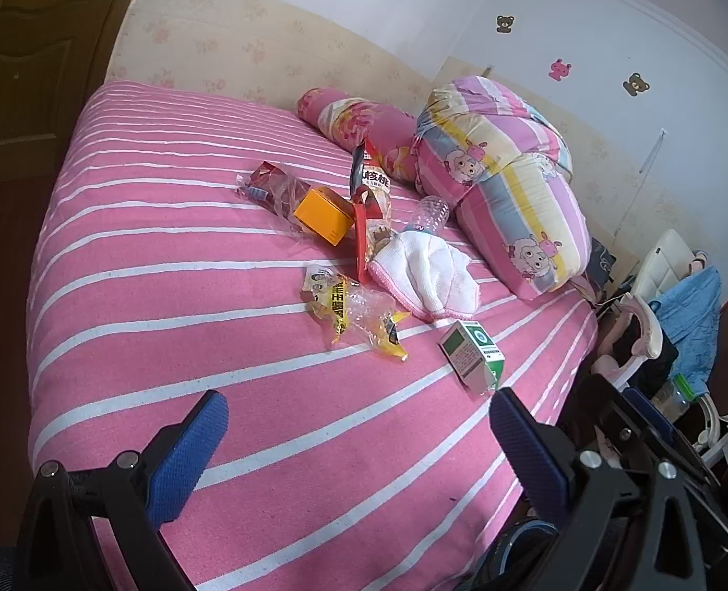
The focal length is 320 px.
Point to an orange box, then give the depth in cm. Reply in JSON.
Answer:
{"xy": [323, 216], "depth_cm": 40.1}

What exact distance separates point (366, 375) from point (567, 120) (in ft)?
6.761

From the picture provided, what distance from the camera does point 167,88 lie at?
2.717ft

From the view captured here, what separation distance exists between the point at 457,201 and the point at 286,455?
0.787 m

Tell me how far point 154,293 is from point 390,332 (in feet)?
0.758

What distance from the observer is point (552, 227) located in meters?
0.652

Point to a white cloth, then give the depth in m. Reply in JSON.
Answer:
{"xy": [426, 273], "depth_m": 0.424}

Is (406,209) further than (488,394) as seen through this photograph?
Yes

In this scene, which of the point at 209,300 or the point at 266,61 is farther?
the point at 266,61

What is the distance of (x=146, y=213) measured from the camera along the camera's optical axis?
12.18 inches

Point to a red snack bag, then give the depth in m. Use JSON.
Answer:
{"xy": [369, 202], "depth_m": 0.393}

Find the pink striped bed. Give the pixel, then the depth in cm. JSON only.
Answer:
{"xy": [204, 296], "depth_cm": 27.1}

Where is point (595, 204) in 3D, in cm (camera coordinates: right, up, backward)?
(134.0, 53.1, -145.0)

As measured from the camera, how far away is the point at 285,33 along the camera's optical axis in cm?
119.4

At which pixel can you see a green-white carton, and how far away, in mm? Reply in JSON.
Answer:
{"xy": [473, 356], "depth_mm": 350}

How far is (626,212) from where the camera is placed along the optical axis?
1322 mm

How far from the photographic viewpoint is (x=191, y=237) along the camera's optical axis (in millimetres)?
319

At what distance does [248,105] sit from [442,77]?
65.37 inches

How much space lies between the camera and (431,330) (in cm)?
42.0

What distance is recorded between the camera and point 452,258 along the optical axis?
0.446m

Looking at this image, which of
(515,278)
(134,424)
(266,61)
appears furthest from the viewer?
(266,61)

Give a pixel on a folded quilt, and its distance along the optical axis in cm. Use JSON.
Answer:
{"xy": [507, 171], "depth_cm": 69.0}

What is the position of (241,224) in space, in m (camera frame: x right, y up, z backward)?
(-0.158, 0.092, -0.387)
